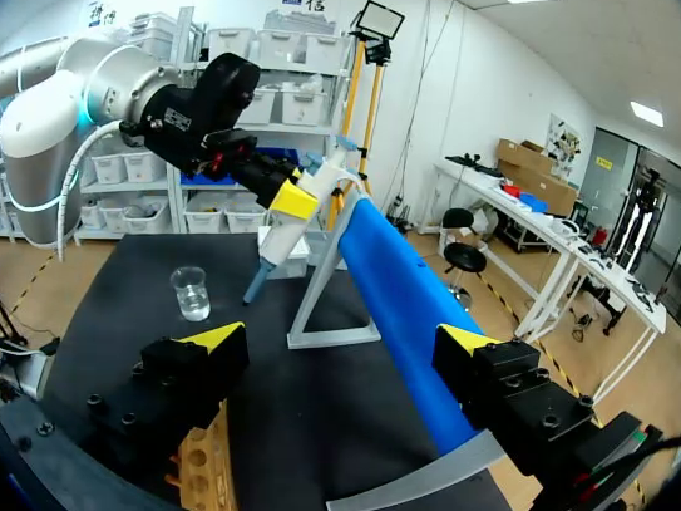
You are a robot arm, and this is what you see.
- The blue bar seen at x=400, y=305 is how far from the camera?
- Around 194mm.
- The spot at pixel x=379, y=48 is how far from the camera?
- Around 1411mm.
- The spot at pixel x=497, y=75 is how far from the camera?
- Around 2135mm.
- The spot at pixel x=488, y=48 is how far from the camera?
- Around 1923mm.
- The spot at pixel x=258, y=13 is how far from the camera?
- Around 1389mm.
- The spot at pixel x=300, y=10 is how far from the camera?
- Around 1455mm.
